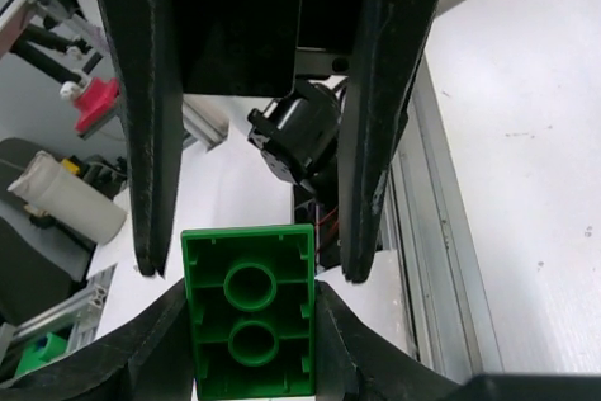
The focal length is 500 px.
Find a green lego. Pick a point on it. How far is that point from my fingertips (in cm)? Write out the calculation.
Where the fingertips would meet: pixel (255, 290), depth ≈ 14.9 cm
Green lego: pixel (247, 274), depth ≈ 12.7 cm
Forward = object depth − fingertip depth = 12.7 − 14.9 = -2.2 cm
Right of the fingertips ≈ -0.1 cm
Down from the fingertips ≈ -0.7 cm
Straight-line distance = √(forward² + right² + down²) = √((-2.2)² + (-0.1)² + (-0.7)²) = 2.3 cm
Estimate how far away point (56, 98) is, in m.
2.58
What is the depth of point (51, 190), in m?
0.84
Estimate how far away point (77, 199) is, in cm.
86.9
